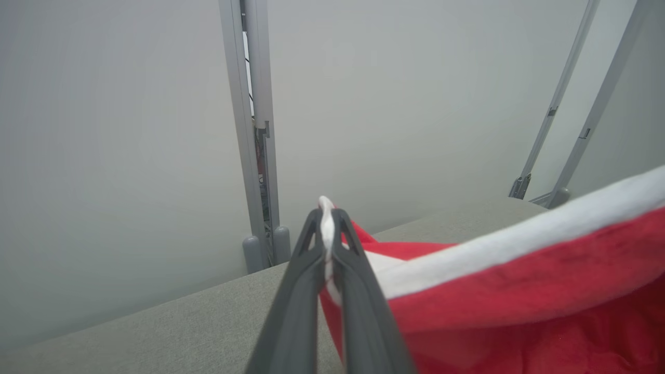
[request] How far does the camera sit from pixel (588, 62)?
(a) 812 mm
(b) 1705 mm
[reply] a
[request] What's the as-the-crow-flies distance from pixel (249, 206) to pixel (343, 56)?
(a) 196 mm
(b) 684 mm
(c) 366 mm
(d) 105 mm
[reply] c
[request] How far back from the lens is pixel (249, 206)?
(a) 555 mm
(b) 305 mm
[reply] a
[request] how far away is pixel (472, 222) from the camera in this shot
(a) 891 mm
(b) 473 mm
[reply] b
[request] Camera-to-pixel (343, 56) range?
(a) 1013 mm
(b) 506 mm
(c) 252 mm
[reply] b
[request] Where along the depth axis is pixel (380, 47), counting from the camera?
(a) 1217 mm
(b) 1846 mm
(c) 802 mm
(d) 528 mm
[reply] d
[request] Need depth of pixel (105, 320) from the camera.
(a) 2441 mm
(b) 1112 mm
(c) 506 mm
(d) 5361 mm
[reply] c
